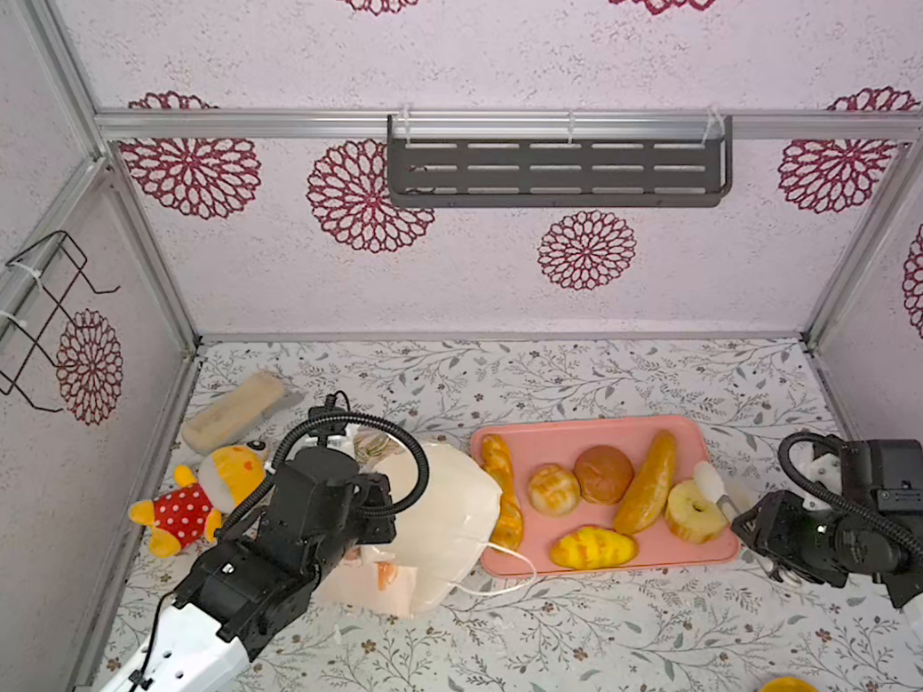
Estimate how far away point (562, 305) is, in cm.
124.5
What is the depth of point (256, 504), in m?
0.56
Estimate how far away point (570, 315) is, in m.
1.26
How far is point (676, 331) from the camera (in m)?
1.28
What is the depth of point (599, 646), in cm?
88.0
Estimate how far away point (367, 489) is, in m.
0.66
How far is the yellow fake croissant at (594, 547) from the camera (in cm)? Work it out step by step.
Edge pixels: (551, 547), (638, 547)
Actual span: about 12.3 cm
Span in pixels = 638 - 551 = 87 px
Focal length: about 660 px
Distance from the camera = focal length * actual span / span in pixels = 660 * 12.3 / 87 = 93.3 cm
